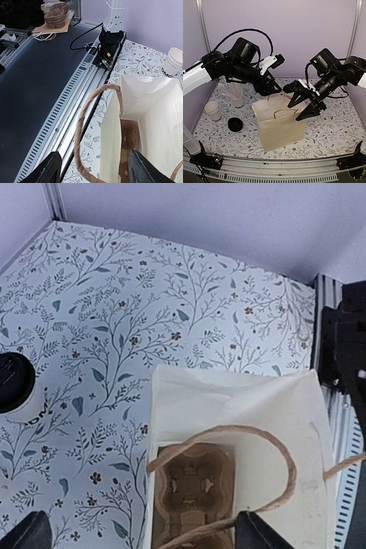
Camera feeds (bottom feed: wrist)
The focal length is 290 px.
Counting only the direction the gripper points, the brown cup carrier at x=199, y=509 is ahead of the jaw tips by 0.185 meters.
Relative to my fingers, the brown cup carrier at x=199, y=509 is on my right.
